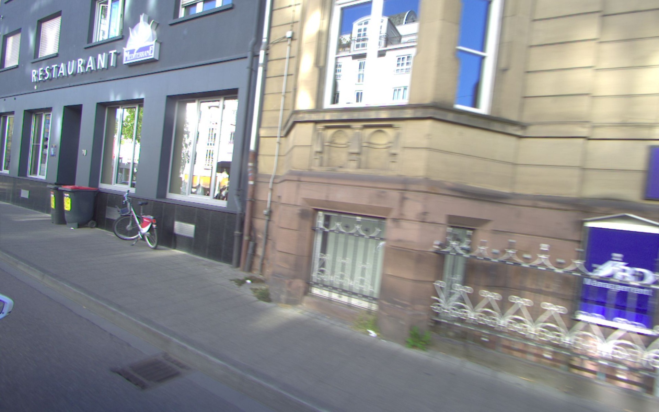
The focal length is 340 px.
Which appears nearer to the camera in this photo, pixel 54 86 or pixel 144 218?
pixel 144 218

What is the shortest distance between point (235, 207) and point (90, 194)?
5065mm

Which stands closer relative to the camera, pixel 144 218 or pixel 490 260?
pixel 490 260

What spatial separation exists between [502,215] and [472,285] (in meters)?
0.89

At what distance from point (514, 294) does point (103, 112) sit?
1110 cm

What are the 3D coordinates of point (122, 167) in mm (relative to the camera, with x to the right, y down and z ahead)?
(-6716, -1470, 10906)

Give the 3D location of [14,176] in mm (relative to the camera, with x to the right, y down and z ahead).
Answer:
(-11646, -1358, 12446)

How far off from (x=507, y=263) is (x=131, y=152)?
30.5 feet

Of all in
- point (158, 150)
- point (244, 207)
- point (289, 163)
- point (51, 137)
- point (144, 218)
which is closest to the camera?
point (289, 163)

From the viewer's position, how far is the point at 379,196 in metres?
4.03

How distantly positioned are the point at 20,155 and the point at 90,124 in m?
5.14

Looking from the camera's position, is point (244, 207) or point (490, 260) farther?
point (244, 207)

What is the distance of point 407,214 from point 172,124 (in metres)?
6.70

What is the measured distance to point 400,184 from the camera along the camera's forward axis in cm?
390

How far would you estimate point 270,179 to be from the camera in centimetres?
606

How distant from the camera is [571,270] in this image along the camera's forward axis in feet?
12.6

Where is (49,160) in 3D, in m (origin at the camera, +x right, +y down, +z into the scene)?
(-9.19, -1.73, 11.05)

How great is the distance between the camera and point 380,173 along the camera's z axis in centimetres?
412

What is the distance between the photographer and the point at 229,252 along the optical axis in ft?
21.7

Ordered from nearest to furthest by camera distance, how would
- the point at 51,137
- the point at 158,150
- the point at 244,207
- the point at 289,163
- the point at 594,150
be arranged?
the point at 594,150 → the point at 289,163 → the point at 244,207 → the point at 158,150 → the point at 51,137

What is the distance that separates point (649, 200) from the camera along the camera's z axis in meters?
3.66

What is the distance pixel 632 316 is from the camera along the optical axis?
3.33 m

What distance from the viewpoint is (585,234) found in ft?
12.3
